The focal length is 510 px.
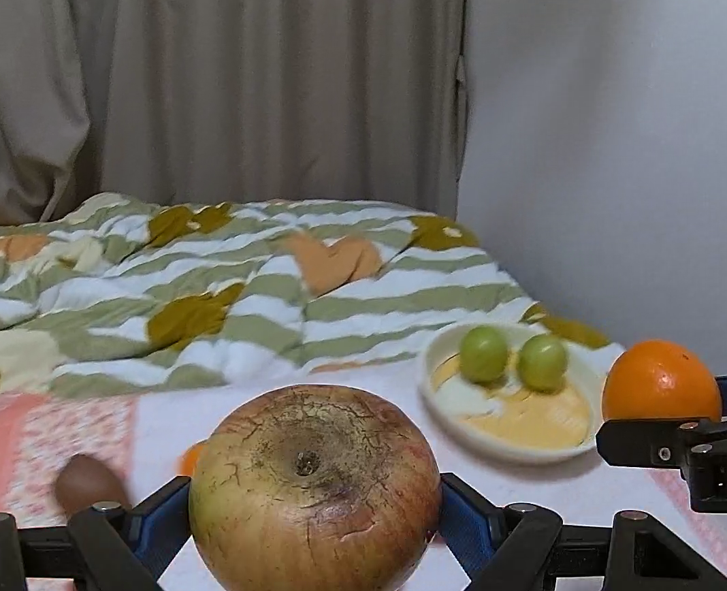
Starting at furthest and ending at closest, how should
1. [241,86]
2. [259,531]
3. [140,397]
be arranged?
[241,86] > [140,397] > [259,531]

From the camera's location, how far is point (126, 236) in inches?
43.40

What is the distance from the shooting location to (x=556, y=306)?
118.7 cm

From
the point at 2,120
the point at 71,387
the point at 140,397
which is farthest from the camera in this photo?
the point at 2,120

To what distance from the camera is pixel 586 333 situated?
75.3cm

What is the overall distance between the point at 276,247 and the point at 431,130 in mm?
752

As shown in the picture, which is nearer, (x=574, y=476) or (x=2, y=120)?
(x=574, y=476)

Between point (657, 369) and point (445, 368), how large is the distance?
325 mm

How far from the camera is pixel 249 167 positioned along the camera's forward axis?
58.25 inches

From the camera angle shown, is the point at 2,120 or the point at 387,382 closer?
the point at 387,382

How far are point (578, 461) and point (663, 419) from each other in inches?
11.25

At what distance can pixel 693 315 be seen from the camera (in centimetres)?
79.5

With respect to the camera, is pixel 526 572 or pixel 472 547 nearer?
pixel 526 572

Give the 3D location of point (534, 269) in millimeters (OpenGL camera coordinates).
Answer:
(438, 74, -1260)

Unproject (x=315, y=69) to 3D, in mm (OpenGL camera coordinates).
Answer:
(-125, 664, -1380)

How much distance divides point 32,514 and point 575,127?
117.7cm

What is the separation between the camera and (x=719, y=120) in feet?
2.247

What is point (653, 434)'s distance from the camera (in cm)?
15.4

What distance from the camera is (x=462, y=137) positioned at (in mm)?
1489

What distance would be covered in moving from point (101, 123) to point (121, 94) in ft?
0.339

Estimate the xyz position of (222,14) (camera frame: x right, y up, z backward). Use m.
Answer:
(-0.362, 0.795, -1.222)

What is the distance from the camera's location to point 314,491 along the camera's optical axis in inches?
4.30

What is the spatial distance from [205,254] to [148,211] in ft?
0.929
